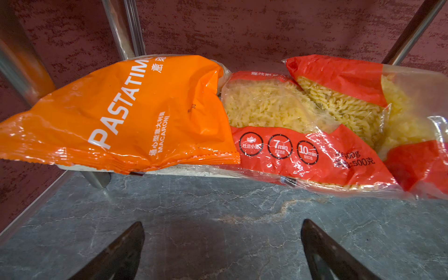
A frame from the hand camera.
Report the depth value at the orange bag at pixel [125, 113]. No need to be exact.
149 mm
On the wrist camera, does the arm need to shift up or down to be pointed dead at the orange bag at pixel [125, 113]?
up
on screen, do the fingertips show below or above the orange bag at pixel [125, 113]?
below
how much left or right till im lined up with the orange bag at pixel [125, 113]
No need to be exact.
89 mm to the left
